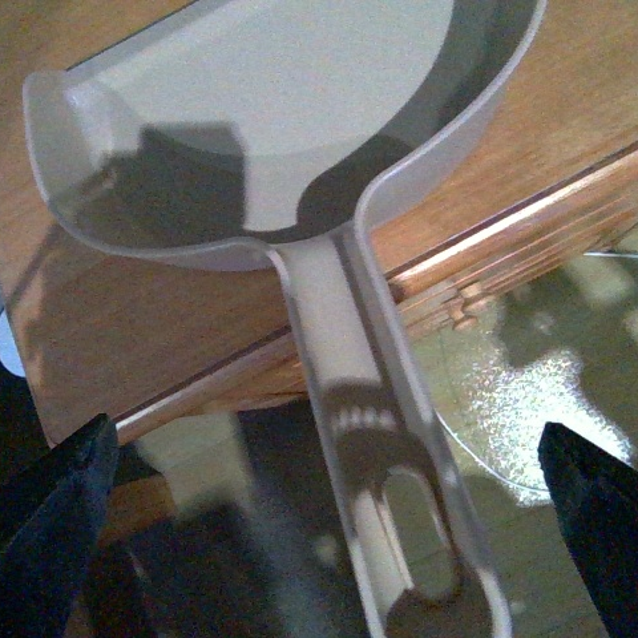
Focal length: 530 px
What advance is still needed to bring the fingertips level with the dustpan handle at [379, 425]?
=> ~3.2 cm
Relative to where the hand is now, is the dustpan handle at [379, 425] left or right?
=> Right
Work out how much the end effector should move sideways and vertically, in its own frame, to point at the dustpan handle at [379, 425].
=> Right: 1.8 cm, then down: 2.5 cm
